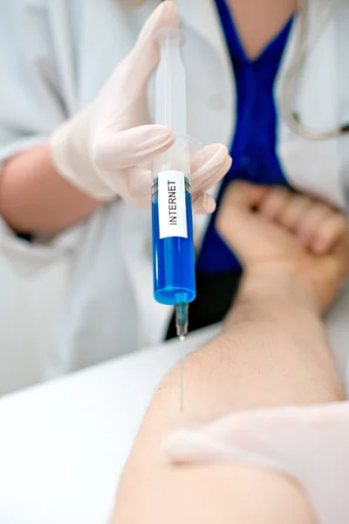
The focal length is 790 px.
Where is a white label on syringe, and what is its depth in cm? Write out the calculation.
Position in the image: (172, 204)
Edges: (170, 171), (174, 236)
Apparent size = √((174 - 170)² + (236 - 171)²) = 65 px
Actual size ≈ 3.4 cm
Distance from the camera = focal length × actual size / apparent size = 790 × 3.4 / 65 = 41.3 cm
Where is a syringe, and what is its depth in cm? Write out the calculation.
Position in the image: (173, 188)
Edges: (170, 28), (181, 337)
Apparent size = √((181 - 170)² + (337 - 28)²) = 309 px
Actual size ≈ 16.5 cm
Distance from the camera = focal length × actual size / apparent size = 790 × 16.5 / 309 = 42.2 cm
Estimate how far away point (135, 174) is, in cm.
47.0
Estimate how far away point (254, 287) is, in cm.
63.1
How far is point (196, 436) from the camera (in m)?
0.378
